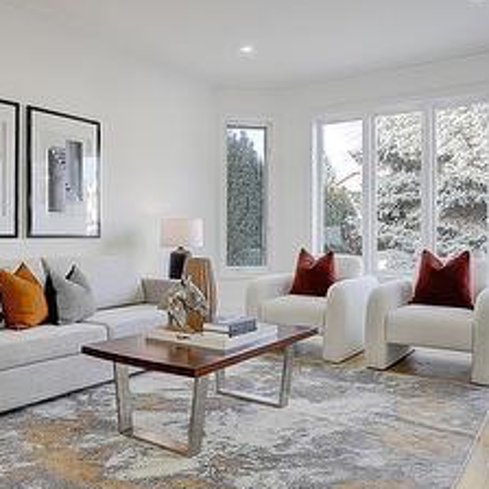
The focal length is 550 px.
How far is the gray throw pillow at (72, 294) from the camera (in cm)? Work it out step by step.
Endpoints: (69, 264), (77, 322)
True span ≈ 38.3 cm
Span in the image = √((77 − 69)² + (322 − 264)²) = 59 px
Depth = focal length × true span / span in the image = 550 × 38.3 / 59 = 357.0 cm
